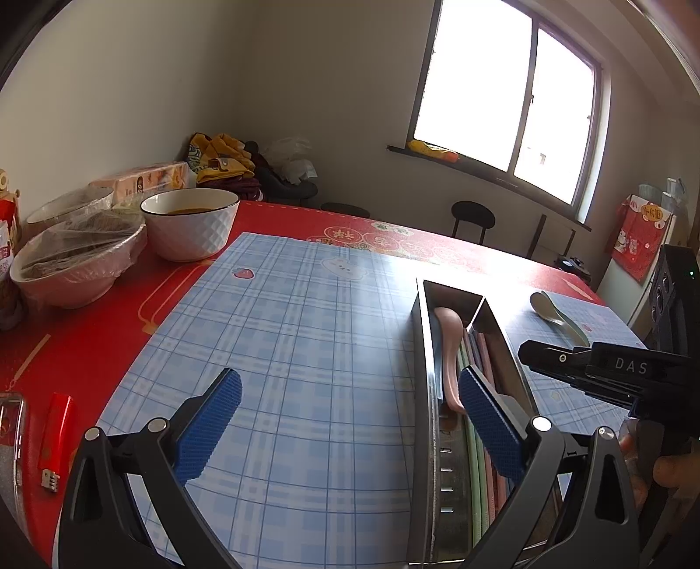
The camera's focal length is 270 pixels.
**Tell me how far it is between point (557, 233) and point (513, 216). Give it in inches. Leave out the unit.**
16.3

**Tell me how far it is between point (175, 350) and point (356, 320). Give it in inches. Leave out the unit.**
7.1

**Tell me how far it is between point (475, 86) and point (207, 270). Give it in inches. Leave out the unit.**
63.9

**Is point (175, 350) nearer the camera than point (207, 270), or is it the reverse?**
point (175, 350)

